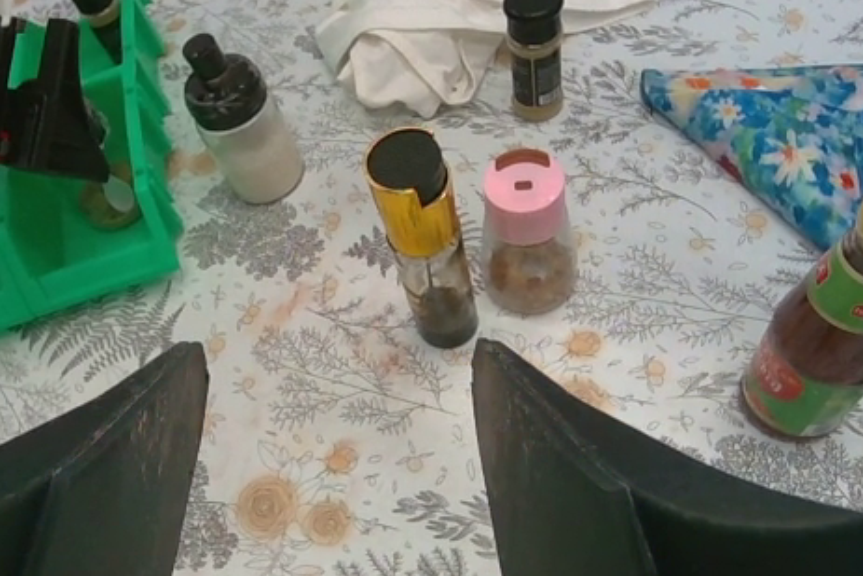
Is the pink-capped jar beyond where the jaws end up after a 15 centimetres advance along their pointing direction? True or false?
True.
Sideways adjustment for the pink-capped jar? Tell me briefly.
Taken left-right from the claw, the pink-capped jar is located 11.1 centimetres to the right.
